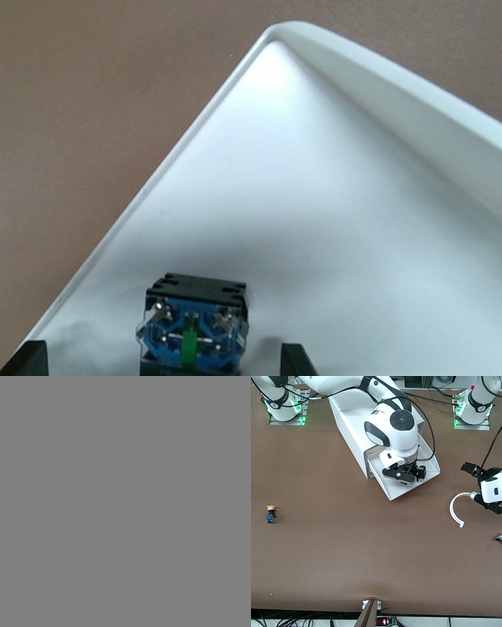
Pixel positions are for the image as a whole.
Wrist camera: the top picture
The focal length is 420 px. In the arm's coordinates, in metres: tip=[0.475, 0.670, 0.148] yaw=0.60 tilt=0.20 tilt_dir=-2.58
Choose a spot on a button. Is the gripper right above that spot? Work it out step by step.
Button: at (191, 359)
Where the gripper would land: (168, 355)
Error right in the picture ≈ 0.014 m
Error up in the picture ≈ 0.010 m
Picture right, in the arm's axes = (cos(yaw), sin(yaw)) = (cos(0.60), sin(0.60)) = (0.825, 0.565)
Picture up, in the arm's axes = (-sin(yaw), cos(yaw)) = (-0.565, 0.825)
Move = error right × picture right + error up × picture up = 0.014 × (0.825, 0.565) + 0.010 × (-0.565, 0.825) = (0.006, 0.016) m
New position = tip + move = (0.475, 0.670) + (0.006, 0.016) = (0.481, 0.686) m
Length of the move = √(0.006² + 0.016²) = 0.017 m
Lined up (within 0.02 m)? 0.017 < 0.02, so yes
